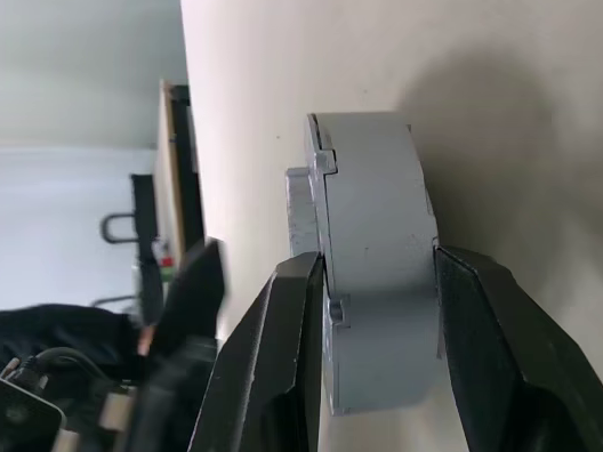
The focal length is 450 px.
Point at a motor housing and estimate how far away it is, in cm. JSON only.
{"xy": [372, 240], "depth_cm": 9.5}
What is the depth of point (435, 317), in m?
0.099
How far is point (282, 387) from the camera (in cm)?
6.0
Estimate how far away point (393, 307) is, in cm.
9.6
